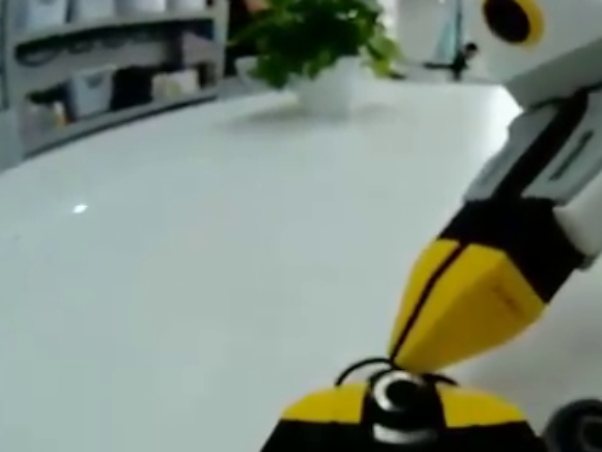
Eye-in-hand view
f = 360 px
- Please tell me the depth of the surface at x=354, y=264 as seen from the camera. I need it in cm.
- About 24 centimetres.
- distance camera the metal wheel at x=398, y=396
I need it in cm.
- About 12 centimetres.
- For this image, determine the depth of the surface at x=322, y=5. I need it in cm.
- About 64 centimetres.
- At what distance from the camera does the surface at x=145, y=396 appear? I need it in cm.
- About 15 centimetres.
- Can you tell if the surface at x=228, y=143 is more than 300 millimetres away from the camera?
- Yes.
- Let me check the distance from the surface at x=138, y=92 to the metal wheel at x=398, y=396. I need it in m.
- About 2.39 metres.
